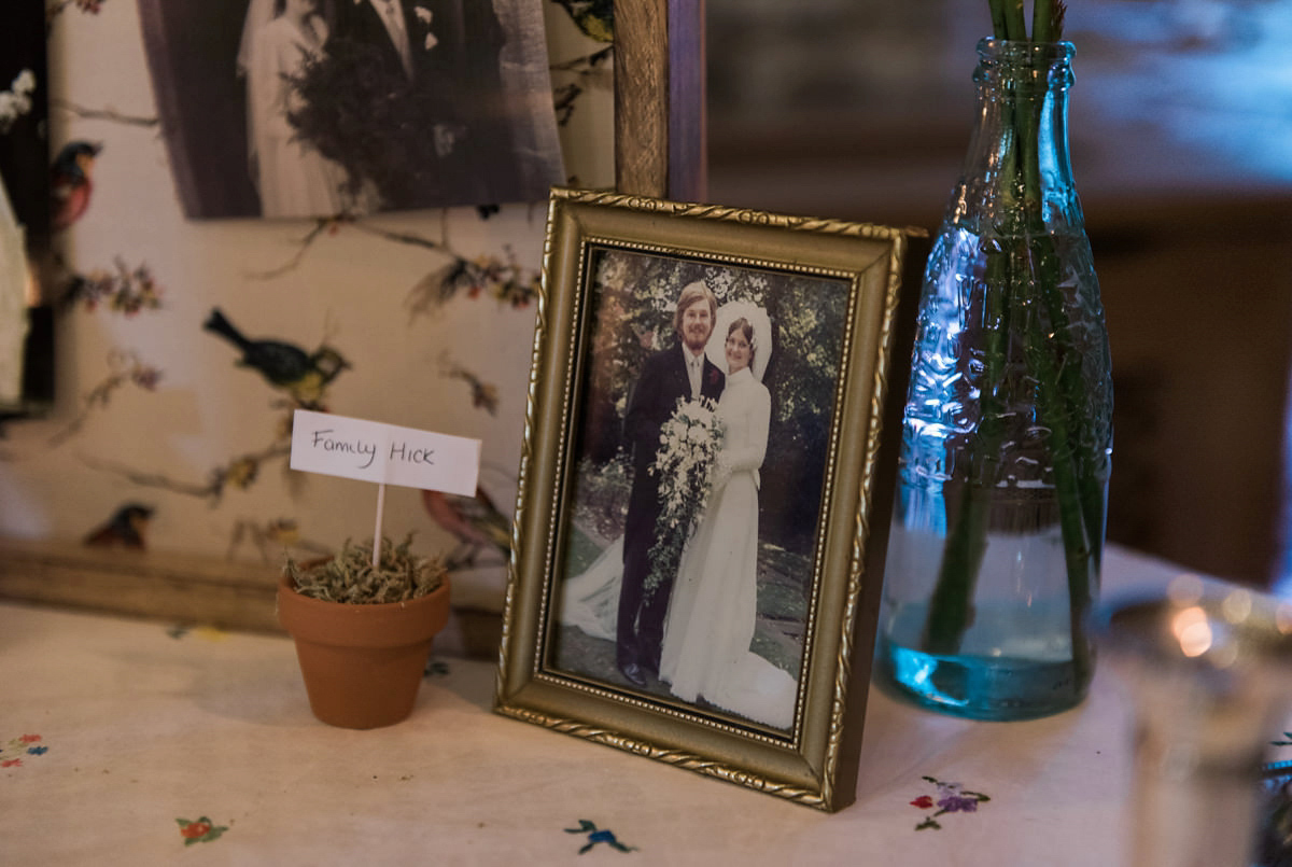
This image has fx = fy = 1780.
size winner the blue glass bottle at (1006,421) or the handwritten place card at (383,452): the blue glass bottle
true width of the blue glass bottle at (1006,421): 2.8 in
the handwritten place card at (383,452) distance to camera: 24.8 in
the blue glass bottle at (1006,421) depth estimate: 24.1 in
